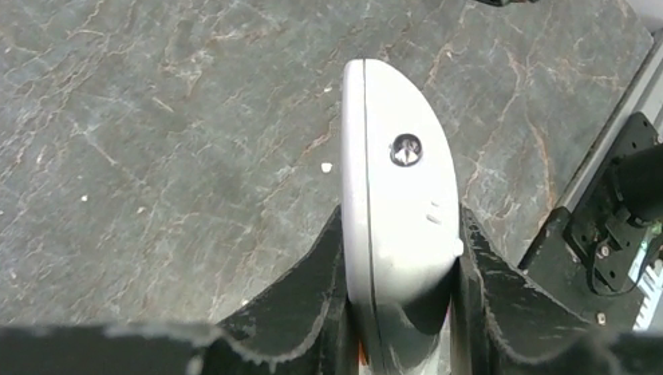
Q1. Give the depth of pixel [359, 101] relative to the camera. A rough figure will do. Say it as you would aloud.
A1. Ten centimetres

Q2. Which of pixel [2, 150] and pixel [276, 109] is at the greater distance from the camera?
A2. Pixel [276, 109]

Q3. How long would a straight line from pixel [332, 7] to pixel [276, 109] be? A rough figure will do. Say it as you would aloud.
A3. Ten centimetres

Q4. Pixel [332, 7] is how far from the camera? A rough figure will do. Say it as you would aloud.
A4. Forty-one centimetres

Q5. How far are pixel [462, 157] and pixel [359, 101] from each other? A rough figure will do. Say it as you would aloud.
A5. Thirty-four centimetres

